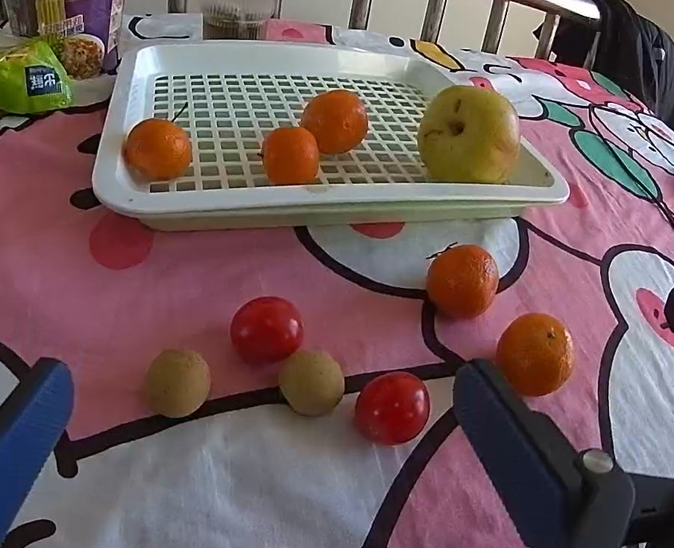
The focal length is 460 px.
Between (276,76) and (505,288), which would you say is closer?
(505,288)

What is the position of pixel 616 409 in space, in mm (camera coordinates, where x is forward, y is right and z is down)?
(216, 160, 79)

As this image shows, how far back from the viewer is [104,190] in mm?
203

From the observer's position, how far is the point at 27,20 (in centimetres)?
28.5

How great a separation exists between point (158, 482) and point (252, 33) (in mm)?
421

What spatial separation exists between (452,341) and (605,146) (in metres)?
0.433

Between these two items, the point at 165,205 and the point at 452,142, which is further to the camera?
the point at 452,142

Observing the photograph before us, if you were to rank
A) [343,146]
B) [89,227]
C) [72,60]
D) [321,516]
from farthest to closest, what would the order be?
1. [72,60]
2. [343,146]
3. [89,227]
4. [321,516]

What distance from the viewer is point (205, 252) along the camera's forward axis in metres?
0.237

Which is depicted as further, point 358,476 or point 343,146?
point 343,146

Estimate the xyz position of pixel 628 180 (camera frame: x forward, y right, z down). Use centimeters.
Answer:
(43.5, 33.4, -9.3)

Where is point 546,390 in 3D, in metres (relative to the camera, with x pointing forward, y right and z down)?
(0.200, 0.102, 0.057)

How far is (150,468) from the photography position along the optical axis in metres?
0.151

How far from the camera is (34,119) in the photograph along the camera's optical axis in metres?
0.283

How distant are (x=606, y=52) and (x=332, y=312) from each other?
3.013 ft

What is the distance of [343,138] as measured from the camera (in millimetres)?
293

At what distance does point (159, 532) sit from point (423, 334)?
15.3 cm

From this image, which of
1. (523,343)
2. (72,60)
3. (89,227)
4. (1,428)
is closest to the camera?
(1,428)

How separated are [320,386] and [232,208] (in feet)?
0.313

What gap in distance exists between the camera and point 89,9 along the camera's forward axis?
307 millimetres

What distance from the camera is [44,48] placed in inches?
11.26

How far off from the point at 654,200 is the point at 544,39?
1.684ft

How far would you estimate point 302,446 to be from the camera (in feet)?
0.569
